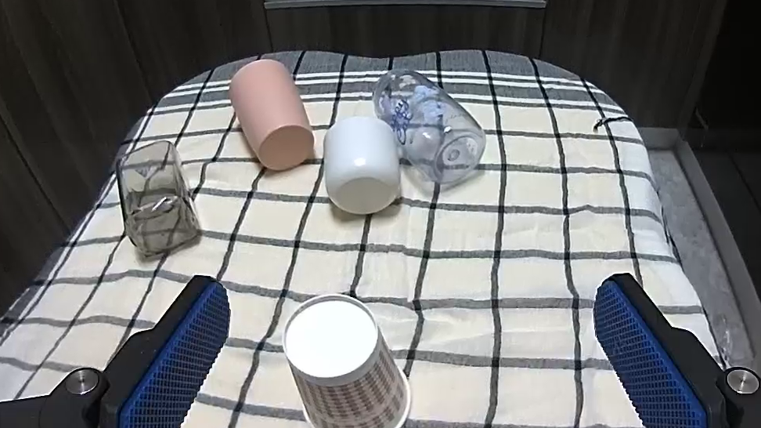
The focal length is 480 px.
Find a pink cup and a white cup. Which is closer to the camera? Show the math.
Pink cup: pixel (267, 101), depth ≈ 46.0 cm
White cup: pixel (362, 154), depth ≈ 39.9 cm
Comparison: 39.9 < 46.0
Answer: white cup
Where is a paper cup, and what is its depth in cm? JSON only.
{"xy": [354, 391], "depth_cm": 22.7}
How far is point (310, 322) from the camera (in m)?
0.242
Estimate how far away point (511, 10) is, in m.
0.956
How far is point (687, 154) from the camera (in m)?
1.077
